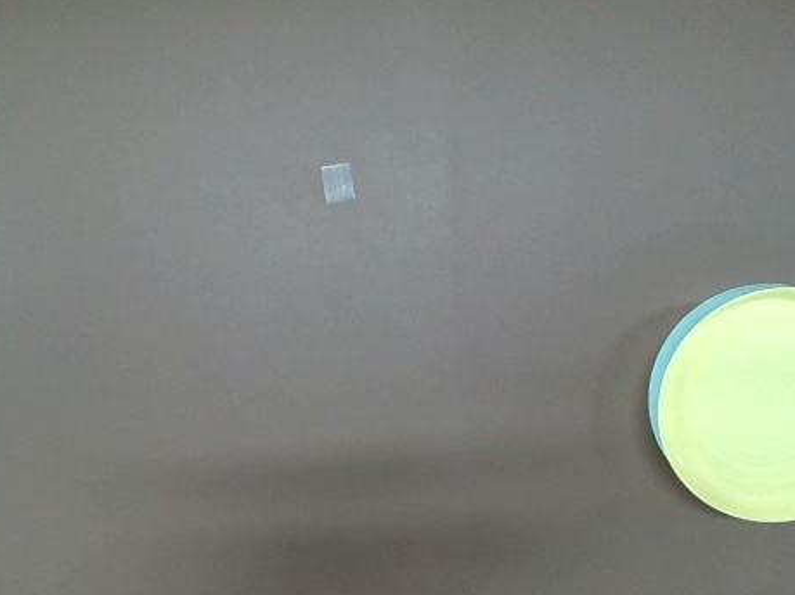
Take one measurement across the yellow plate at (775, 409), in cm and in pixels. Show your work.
True span ≈ 19.2 cm
Edges: (775, 289), (775, 521)
Apparent span = 521 - 289 = 232 px
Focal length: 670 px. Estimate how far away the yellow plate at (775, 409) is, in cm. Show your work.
Distance from the camera = focal length × true span / apparent span = 670 × 19.2 / 232 = 55.4 cm
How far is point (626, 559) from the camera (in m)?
0.575
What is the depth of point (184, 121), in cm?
53.8
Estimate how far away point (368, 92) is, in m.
0.528
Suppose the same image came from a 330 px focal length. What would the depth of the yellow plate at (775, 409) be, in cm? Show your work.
Distance from the camera = focal length × true span / apparent span = 330 × 19.2 / 232 = 27.3 cm
